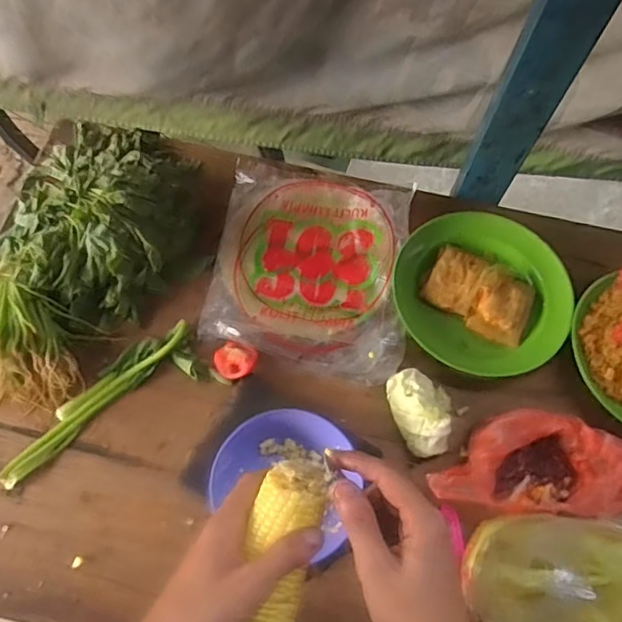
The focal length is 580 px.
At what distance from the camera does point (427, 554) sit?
0.35m

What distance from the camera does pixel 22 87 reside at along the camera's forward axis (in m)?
1.08

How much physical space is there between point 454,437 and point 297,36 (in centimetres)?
63.0

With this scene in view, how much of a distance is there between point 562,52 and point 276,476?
483mm

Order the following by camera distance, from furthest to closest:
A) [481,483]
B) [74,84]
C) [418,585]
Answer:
[74,84] → [481,483] → [418,585]

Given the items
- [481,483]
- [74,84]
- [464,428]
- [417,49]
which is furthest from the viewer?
[74,84]

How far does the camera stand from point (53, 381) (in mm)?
630

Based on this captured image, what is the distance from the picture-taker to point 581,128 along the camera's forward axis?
972 millimetres

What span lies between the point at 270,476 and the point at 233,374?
25.4cm

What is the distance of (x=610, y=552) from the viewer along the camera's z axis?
50.9 cm

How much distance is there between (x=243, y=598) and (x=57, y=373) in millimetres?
379

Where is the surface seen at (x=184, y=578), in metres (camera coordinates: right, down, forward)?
(-0.081, 0.171, 0.368)

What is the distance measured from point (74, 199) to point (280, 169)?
0.28m

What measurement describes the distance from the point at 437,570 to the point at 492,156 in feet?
1.77

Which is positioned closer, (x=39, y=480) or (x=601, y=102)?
(x=39, y=480)

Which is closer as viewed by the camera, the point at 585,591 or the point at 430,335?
the point at 585,591

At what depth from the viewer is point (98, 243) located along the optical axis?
65.8cm

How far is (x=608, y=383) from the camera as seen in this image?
0.69 metres

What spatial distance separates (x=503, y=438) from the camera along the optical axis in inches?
24.21

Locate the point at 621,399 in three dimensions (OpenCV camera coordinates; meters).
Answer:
(0.368, 0.104, 0.682)

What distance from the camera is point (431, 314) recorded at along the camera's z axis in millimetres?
729

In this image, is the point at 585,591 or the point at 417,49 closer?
the point at 585,591

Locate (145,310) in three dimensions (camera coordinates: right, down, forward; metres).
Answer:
(-0.204, 0.000, 0.707)
